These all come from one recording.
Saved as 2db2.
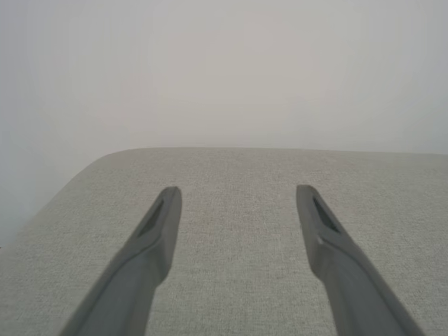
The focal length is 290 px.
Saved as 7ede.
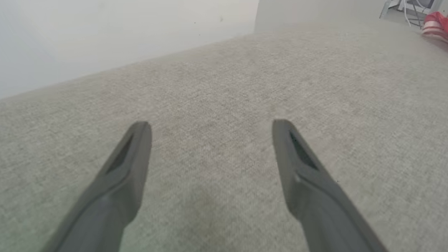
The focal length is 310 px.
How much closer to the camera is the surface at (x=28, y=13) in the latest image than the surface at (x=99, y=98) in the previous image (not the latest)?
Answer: 15.1 in
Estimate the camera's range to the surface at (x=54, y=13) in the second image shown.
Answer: 13.7 in
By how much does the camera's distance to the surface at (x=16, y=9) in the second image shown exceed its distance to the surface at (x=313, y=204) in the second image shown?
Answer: 9.4 in
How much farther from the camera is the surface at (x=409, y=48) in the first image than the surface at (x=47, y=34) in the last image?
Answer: 9.5 in
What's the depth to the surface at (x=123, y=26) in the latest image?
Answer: 16.6 in
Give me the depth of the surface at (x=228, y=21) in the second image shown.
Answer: 22.5 in
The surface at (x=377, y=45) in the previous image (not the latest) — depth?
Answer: 23.6 in
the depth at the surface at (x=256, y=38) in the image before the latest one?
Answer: 24.1 in
